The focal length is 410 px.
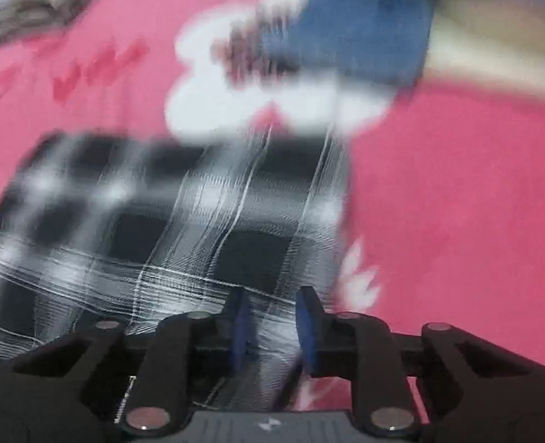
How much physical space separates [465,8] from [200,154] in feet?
0.73

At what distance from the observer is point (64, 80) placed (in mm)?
376

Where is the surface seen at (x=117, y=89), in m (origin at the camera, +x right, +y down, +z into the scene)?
(-0.139, -0.117, 0.340)

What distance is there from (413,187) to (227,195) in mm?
107

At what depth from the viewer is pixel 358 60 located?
27.7 centimetres

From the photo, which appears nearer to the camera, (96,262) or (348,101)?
(96,262)

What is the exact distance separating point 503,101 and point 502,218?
0.328 ft

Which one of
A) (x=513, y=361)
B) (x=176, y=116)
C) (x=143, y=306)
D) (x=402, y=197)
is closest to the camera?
(x=513, y=361)

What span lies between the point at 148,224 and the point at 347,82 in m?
0.17

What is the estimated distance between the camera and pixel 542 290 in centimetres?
17.6

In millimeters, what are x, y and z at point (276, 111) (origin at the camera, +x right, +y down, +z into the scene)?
(3, -75, 278)

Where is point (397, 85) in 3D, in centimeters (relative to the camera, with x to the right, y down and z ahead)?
(8.7, -9.4, 26.8)

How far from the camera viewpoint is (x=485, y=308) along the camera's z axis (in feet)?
0.59

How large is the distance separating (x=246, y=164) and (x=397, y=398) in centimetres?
15.2

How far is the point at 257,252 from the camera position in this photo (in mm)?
167

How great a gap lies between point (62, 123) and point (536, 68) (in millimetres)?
391

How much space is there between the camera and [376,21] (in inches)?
11.30

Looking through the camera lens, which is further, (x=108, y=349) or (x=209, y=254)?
(x=209, y=254)

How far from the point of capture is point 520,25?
236mm

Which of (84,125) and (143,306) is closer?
(143,306)

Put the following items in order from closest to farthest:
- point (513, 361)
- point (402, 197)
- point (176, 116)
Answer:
point (513, 361) < point (402, 197) < point (176, 116)

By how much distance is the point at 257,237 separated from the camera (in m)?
0.17

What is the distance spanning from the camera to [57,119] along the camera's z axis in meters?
0.34
